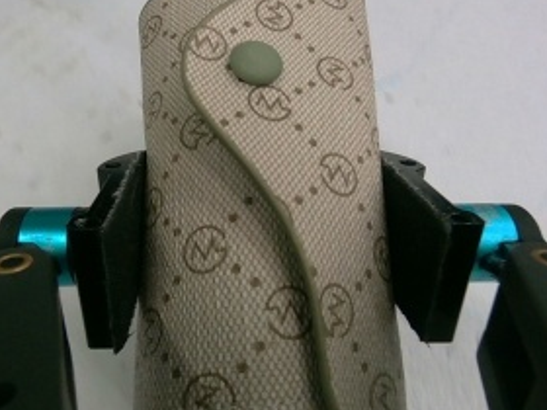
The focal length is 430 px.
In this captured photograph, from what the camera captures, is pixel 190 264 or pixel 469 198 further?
pixel 469 198

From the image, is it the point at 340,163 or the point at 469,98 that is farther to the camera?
the point at 469,98

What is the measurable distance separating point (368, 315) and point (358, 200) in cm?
2.3

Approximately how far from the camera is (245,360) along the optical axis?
76 millimetres

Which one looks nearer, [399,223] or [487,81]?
[399,223]

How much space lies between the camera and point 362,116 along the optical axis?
3.83 inches

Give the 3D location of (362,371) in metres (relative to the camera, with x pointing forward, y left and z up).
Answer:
(0.081, -0.016, -0.031)

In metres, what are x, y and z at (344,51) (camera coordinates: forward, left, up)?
(0.098, -0.016, 0.035)

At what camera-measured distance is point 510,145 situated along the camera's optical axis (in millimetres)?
185

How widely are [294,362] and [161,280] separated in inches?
1.20

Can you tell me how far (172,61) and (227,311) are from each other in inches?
2.23

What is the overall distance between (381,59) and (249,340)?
16.5 centimetres

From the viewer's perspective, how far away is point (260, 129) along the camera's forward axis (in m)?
0.085

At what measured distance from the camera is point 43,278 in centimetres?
6.4

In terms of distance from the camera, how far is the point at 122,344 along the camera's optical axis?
81 millimetres

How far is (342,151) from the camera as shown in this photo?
0.299 ft

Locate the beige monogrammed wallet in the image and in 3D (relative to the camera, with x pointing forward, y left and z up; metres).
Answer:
[258, 215], at (0.082, 0.003, -0.002)

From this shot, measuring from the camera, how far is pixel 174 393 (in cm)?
7.7
